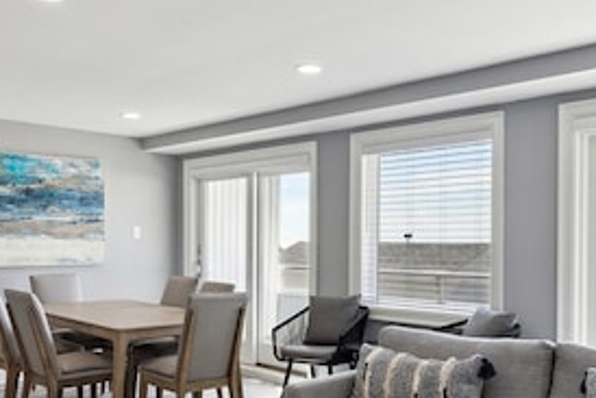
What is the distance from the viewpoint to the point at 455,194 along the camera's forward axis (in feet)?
15.4

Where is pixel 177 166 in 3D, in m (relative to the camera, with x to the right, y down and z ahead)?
(-1.25, -0.32, 7.23)

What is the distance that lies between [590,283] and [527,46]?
1459 millimetres

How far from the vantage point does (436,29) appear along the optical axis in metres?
3.35

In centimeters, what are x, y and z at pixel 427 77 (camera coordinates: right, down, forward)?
(83, -76, 431)

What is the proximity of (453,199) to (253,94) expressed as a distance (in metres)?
1.60

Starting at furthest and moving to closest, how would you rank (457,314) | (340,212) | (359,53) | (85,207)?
1. (85,207)
2. (340,212)
3. (457,314)
4. (359,53)

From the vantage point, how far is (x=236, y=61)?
404 centimetres

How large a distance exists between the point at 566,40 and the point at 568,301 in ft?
4.97

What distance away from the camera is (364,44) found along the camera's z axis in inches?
143

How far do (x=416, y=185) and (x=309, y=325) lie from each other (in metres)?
1.31

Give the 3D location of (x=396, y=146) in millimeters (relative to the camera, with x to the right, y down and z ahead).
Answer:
(756, -380, 5075)

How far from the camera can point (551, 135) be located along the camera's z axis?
408 cm

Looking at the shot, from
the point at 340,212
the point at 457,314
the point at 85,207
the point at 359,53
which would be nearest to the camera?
the point at 359,53

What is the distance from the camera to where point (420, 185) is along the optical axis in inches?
194

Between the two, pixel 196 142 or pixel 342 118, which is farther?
pixel 196 142

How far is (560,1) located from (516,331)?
2.00 metres

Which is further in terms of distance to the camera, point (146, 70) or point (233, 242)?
point (233, 242)

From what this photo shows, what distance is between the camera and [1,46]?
3.82 metres

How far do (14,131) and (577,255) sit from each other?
478 cm

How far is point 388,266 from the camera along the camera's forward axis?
16.8 ft

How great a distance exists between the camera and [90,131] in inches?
259

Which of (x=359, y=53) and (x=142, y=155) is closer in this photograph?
(x=359, y=53)
